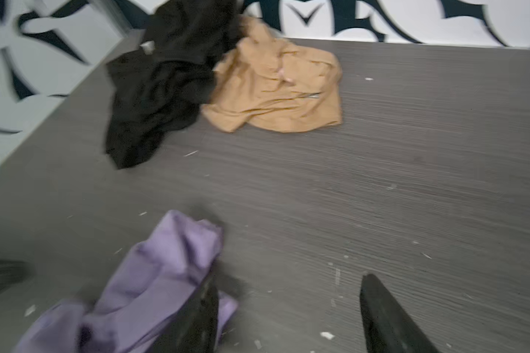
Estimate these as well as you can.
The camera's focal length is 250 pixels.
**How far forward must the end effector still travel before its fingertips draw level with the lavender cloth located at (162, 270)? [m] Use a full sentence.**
Looking down the gripper's axis, the fingertips are behind the lavender cloth located at (162, 270) by 0.161 meters.

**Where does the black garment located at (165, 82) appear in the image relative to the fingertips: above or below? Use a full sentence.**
In the image, the black garment located at (165, 82) is above the fingertips.

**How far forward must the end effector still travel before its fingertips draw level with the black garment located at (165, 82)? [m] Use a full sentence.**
Looking down the gripper's axis, the fingertips are behind the black garment located at (165, 82) by 0.387 meters.

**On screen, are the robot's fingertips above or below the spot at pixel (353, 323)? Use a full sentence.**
The robot's fingertips appear above the spot at pixel (353, 323) in the frame.

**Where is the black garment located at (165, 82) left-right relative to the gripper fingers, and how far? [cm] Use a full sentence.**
Relative to the jaws, the side-to-side position of the black garment located at (165, 82) is 22.3 centimeters left.

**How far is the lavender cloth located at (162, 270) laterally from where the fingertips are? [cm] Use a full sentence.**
With respect to the gripper tips, the lateral displacement of the lavender cloth located at (162, 270) is 16.6 centimeters left.

